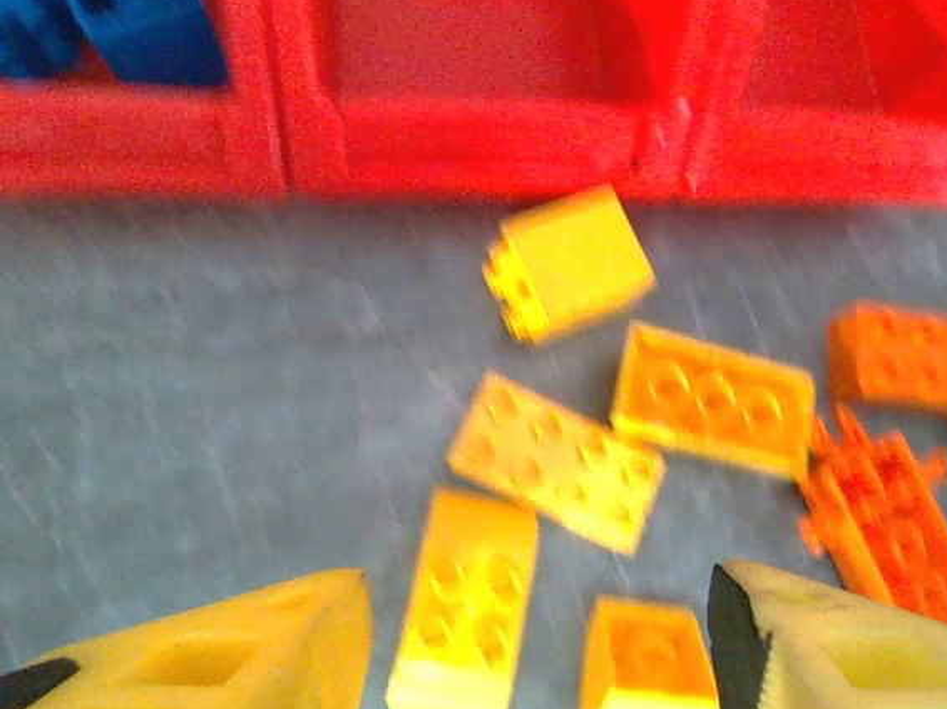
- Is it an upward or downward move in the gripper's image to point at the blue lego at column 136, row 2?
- up
